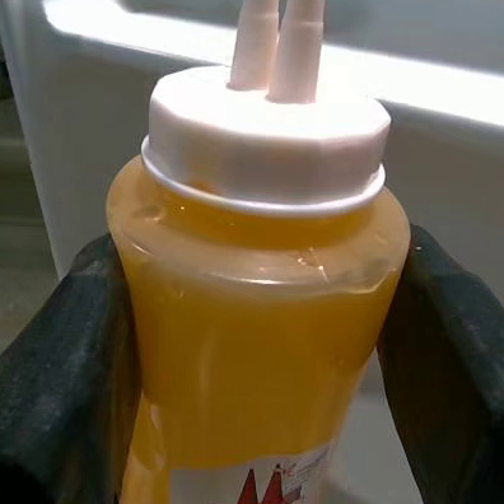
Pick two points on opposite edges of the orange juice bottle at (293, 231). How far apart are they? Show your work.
Physical size ≈ 4.3 cm
Edges: (113, 236), (408, 228)
Size in pixels = √((408 - 113)² + (236 - 228)²) = 295 px
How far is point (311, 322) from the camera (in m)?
0.07
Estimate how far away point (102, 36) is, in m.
0.22
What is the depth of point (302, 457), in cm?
8.6
